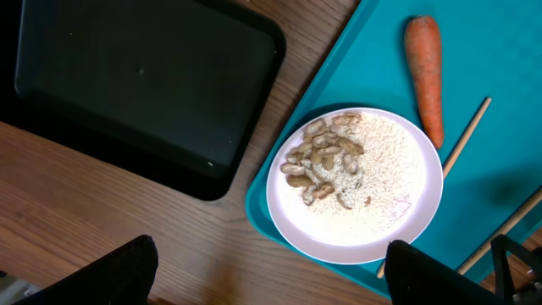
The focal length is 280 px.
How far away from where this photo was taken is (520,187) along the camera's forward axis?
0.999 ft

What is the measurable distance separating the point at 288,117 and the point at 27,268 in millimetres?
420

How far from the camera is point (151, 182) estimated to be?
32.8 cm

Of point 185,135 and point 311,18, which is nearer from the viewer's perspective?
point 311,18

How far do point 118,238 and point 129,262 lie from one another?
0.331 m

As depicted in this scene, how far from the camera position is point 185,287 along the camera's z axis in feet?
1.246

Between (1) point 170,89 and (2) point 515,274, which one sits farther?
(2) point 515,274

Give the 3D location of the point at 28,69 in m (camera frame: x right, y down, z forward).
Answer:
(-0.258, -0.089, 0.288)

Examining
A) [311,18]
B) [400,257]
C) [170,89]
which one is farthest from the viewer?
[170,89]

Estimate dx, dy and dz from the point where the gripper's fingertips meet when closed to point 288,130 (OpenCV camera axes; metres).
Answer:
(0.018, -0.057, 0.190)

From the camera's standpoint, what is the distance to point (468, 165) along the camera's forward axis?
29.8 cm

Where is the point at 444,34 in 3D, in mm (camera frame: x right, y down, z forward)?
(163, -112, 257)

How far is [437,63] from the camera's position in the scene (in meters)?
0.246

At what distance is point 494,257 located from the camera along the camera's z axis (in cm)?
26.6

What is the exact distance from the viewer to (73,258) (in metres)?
0.372

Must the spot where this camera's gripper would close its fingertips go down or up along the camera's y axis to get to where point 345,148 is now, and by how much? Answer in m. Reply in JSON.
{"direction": "up", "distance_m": 0.038}

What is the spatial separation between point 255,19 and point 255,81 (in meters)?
0.058

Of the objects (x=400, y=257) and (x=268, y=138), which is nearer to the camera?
(x=400, y=257)

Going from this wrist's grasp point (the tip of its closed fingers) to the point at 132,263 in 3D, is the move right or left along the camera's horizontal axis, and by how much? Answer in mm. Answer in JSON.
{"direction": "left", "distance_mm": 40}

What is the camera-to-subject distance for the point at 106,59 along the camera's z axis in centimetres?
28.2

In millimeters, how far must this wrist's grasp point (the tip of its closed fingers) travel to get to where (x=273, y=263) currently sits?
286

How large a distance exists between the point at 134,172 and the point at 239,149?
11.5 cm

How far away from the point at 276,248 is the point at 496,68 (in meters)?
0.308

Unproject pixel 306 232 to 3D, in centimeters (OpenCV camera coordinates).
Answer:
(4.1, 9.4, 32.7)

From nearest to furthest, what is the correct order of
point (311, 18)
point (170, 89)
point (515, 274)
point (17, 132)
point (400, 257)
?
1. point (400, 257)
2. point (311, 18)
3. point (170, 89)
4. point (17, 132)
5. point (515, 274)

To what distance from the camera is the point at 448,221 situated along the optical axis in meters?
0.323

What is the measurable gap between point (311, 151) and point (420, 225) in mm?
151
